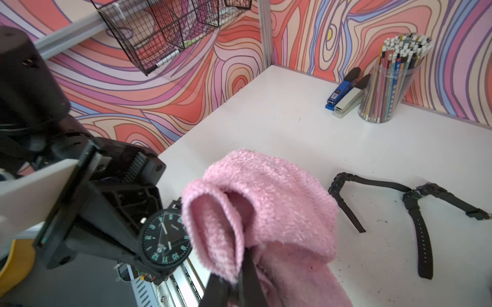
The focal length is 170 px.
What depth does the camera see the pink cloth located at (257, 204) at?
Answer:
Close to 0.080 meters.
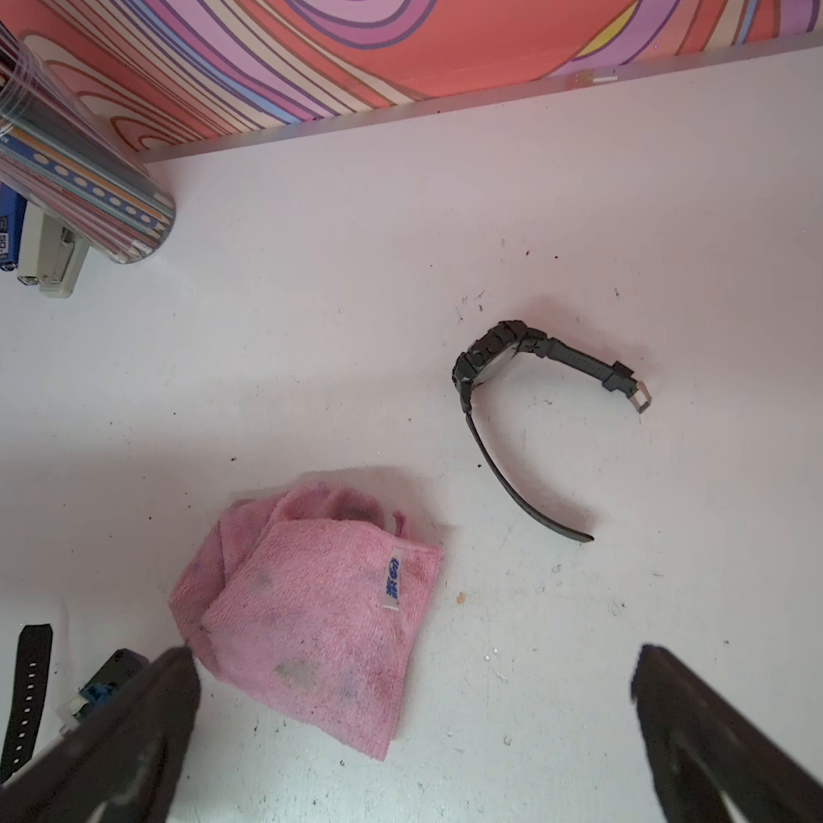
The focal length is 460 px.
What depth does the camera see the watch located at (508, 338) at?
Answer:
Close to 0.302 meters.
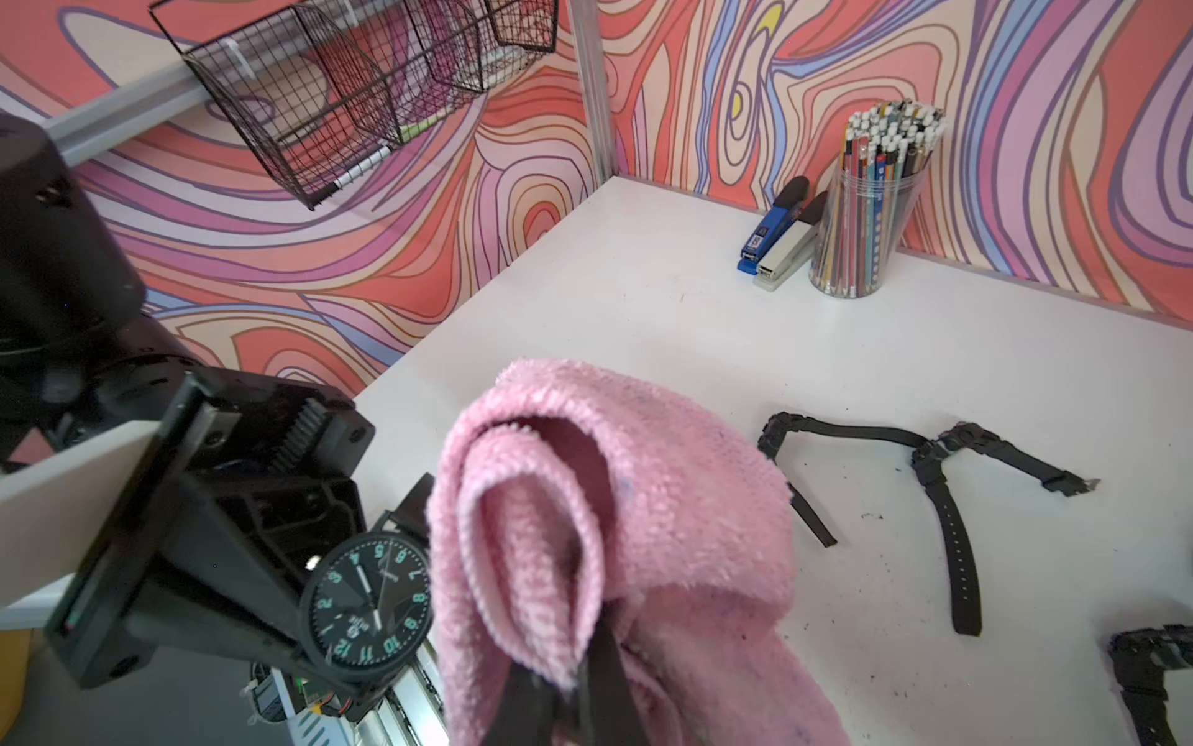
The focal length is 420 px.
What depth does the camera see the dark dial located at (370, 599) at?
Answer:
Close to 0.136 meters.
